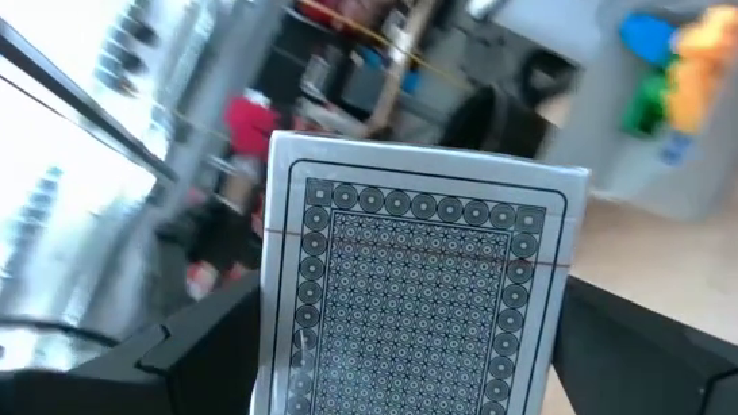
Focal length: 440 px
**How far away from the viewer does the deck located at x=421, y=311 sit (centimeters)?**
9.8

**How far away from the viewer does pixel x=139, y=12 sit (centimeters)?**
377.5

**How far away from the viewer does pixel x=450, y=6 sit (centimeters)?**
311.5

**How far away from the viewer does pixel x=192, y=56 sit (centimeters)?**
393.6

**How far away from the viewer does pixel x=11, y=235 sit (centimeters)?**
339.7

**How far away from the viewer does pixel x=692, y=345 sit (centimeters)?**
6.6

